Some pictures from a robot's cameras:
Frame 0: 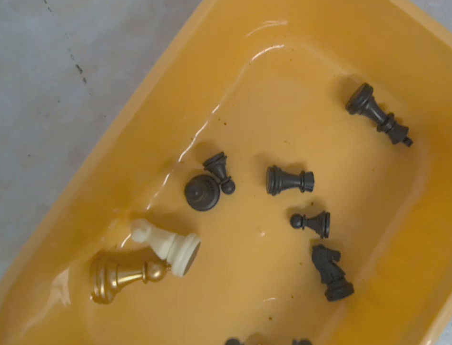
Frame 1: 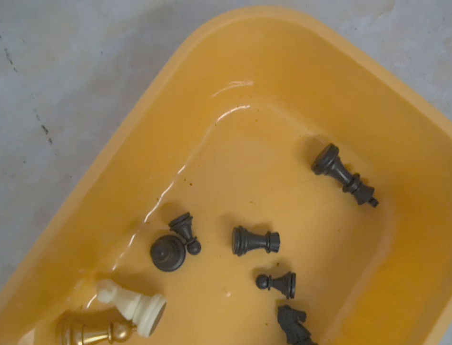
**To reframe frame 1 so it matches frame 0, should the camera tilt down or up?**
down

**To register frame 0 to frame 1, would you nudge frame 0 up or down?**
down

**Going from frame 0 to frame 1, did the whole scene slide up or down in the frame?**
down

